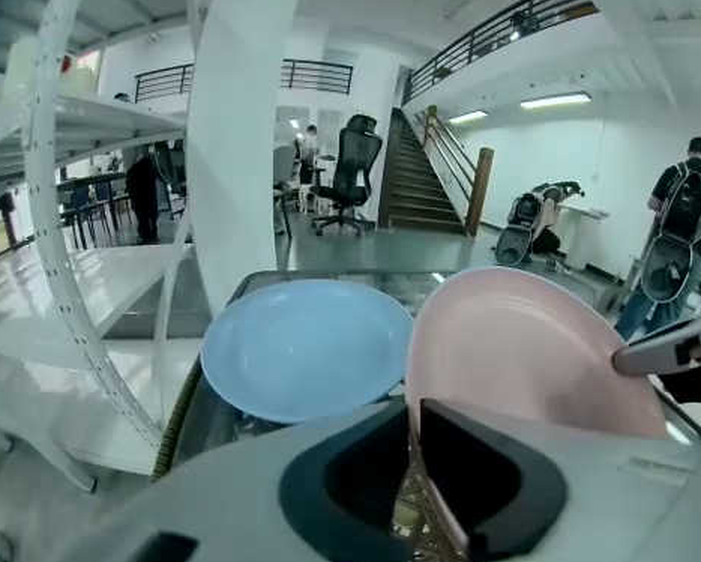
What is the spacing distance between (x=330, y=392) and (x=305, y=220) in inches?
115.13

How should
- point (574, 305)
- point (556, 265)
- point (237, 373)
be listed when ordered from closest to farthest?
point (574, 305) → point (237, 373) → point (556, 265)

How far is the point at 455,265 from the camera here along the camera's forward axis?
1.773 meters

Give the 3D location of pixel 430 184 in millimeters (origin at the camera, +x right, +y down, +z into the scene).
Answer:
(1303, -1699, 3569)

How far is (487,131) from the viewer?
383.2 centimetres

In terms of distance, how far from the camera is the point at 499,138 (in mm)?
3527

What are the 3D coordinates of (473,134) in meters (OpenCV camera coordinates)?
(2.664, -3.508, 4.243)

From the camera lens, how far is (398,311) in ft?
1.014

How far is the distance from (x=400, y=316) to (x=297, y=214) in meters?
3.307

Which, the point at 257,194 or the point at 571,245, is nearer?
the point at 257,194

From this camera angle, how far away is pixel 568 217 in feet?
7.343

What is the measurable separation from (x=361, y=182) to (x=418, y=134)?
12.723 ft

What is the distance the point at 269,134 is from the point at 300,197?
2780mm

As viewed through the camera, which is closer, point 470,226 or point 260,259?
point 260,259

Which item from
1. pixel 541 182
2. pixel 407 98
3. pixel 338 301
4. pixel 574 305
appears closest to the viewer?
pixel 574 305

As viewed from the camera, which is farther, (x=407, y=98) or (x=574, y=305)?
(x=407, y=98)

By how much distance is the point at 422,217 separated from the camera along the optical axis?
10.061ft

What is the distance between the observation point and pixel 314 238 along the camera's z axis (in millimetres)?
2212

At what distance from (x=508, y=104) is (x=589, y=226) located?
3071mm

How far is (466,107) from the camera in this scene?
151.76 inches

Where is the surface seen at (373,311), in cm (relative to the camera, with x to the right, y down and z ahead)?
(3.3, 4.6, 33.6)

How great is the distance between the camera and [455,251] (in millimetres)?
2132

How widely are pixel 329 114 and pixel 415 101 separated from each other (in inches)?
90.78
